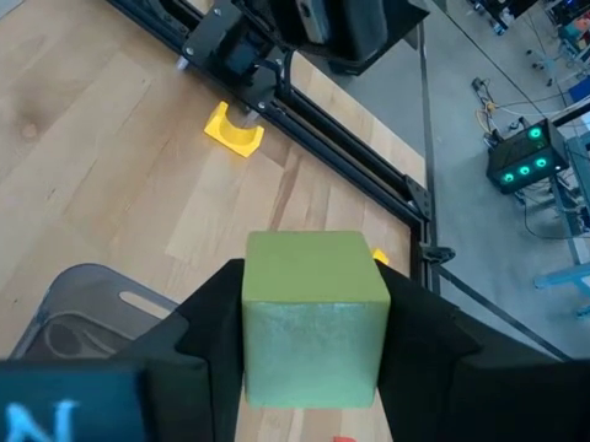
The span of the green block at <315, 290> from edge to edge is 30 millimetres.
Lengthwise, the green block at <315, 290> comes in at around 43 millimetres.
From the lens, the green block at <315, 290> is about 87 millimetres away.
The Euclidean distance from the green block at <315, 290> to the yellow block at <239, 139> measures 407 millimetres.
